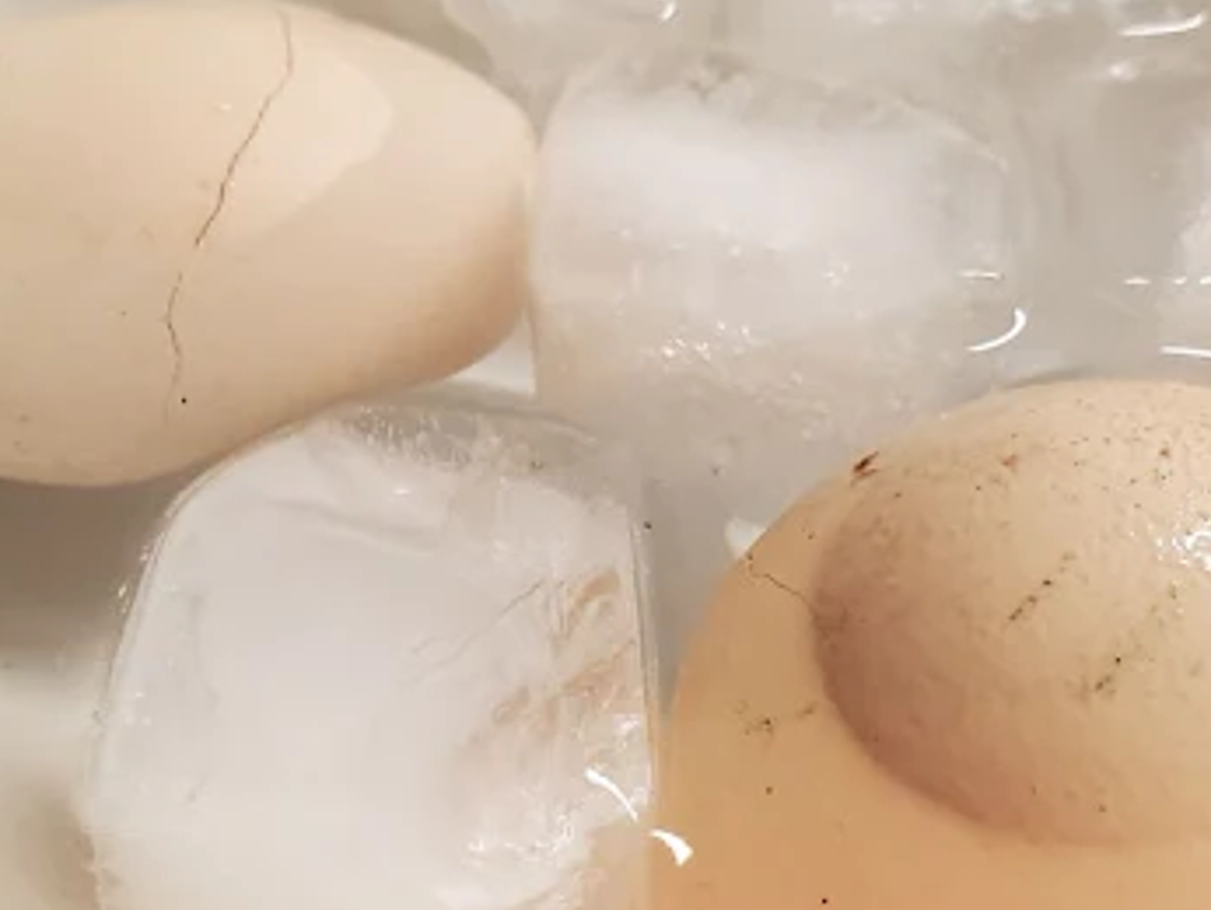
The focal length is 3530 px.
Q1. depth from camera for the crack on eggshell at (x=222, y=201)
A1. Approximately 0.264 m

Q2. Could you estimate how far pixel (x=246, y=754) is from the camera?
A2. Approximately 0.231 m

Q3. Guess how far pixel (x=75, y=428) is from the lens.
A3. Approximately 0.259 m

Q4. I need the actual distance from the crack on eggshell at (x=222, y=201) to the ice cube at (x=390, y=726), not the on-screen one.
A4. Approximately 0.049 m

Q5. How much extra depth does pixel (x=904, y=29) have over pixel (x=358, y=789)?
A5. Approximately 0.074 m

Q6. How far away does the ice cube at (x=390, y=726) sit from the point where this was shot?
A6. Approximately 0.234 m

